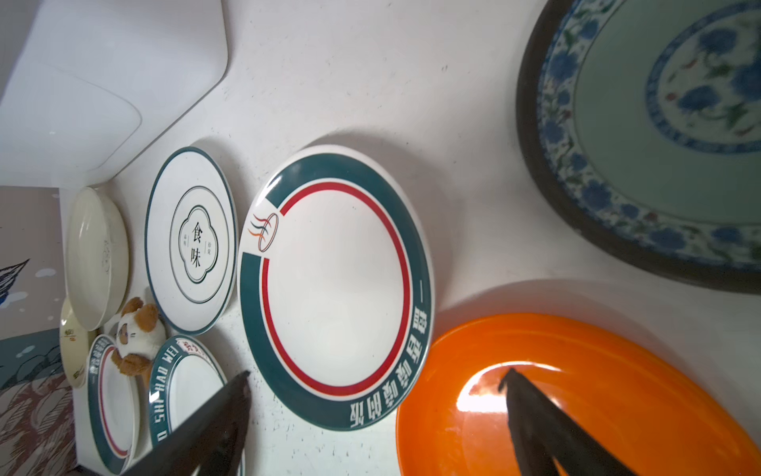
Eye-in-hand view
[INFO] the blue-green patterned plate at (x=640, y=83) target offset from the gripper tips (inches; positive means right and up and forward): [4.6, 3.6, 2.8]
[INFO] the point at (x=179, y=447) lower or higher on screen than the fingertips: lower
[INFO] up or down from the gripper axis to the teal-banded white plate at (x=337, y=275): down
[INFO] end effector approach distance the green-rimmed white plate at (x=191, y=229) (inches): 8.1
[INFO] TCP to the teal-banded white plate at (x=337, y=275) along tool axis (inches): 4.2
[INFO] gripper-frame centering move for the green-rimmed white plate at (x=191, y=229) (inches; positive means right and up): [-8.0, -1.6]
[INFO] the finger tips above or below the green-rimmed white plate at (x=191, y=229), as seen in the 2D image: below
